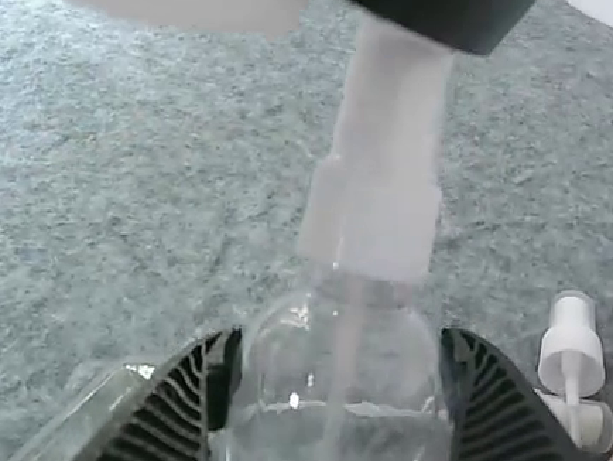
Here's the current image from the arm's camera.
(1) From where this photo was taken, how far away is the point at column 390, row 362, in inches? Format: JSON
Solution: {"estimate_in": 4.7}
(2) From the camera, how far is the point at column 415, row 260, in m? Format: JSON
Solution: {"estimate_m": 0.114}
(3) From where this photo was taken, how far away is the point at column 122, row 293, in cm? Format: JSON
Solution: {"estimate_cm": 29.6}
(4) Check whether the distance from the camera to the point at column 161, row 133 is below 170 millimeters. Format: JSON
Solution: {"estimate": false}
